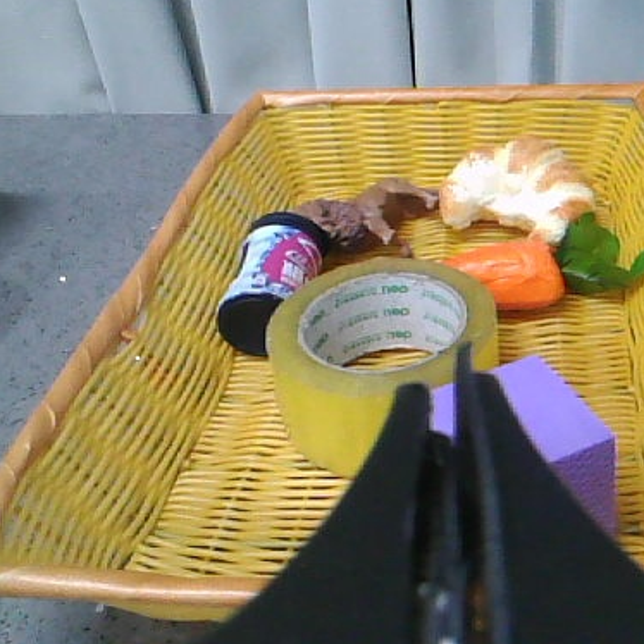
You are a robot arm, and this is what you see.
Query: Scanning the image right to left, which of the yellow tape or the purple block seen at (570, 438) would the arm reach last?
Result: The yellow tape
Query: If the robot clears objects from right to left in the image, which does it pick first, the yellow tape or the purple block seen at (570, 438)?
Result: The purple block
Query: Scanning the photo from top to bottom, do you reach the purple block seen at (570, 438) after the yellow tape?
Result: Yes
